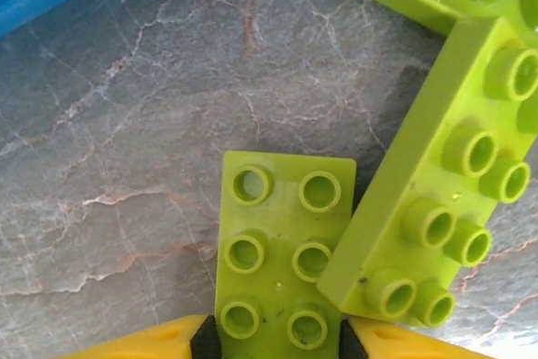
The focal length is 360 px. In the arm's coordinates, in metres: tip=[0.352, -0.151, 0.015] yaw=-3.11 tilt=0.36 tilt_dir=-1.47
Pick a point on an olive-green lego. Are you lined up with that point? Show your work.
Olive-green lego: at (534, 5)
Going straight down, the gripper lands at: (276, 332)
Error right in the image ~ 0.056 m
Error up in the image ~ 0.076 m
Image right, in the arm's axes = (cos(yaw), sin(yaw)) = (cos(-3.11), sin(-3.11)) = (-1.000, -0.032)
Image up, in the arm's axes = (-sin(yaw), cos(yaw)) = (0.032, -1.000)
Move = error right * image right + error up * image up = 0.056 * (-1.000, -0.032) + 0.076 * (0.032, -1.000) = (-0.054, -0.078) m
Target = tip + move = (0.352, -0.151) + (-0.054, -0.078) = (0.298, -0.229) m
Length of the move = sqrt((-0.054)**2 + (-0.078)**2) = 0.095 m
Lined up (within 0.02 m)? 0.095 >= 0.02, so no
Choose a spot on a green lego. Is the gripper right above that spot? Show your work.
Green lego: at (487, 99)
Going straight down, the gripper lands at: (276, 332)
Error right in the image ~ 0.043 m
Error up in the image ~ 0.056 m
Image right, in the arm's axes = (cos(yaw), sin(yaw)) = (cos(-3.11), sin(-3.11)) = (-1.000, -0.032)
Image up, in the arm's axes = (-sin(yaw), cos(yaw)) = (0.032, -1.000)
Move = error right * image right + error up * image up = 0.043 * (-1.000, -0.032) + 0.056 * (0.032, -1.000) = (-0.041, -0.057) m
Target = tip + move = (0.352, -0.151) + (-0.041, -0.057) = (0.311, -0.208) m
Length of the move = sqrt((-0.041)**2 + (-0.057)**2) = 0.070 m
Lined up (within 0.02 m)? 0.070 >= 0.02, so no
